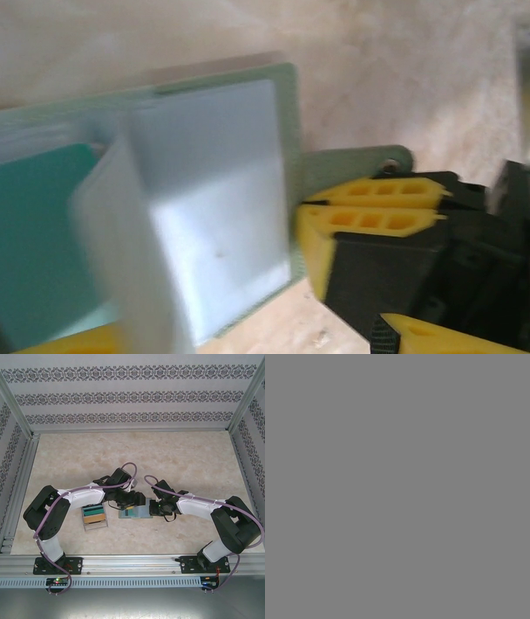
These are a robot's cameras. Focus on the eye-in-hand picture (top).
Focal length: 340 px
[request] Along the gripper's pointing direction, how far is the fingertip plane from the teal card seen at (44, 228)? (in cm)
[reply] 0.5 centimetres
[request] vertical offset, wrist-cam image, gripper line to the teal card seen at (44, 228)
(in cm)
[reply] up: 2.8 centimetres
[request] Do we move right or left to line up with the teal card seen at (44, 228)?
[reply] left
